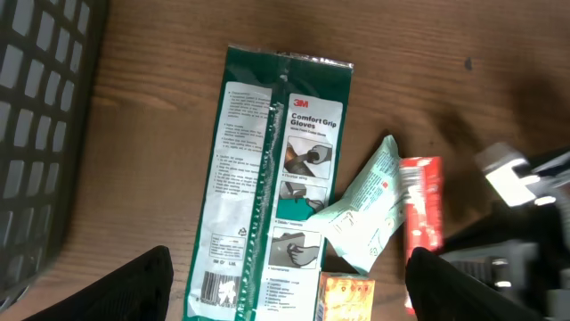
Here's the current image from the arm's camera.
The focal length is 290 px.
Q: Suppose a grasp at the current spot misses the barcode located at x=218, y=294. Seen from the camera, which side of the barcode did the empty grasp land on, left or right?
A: right
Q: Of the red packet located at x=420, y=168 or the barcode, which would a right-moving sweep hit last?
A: the red packet
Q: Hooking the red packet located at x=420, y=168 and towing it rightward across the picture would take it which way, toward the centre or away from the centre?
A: away from the centre
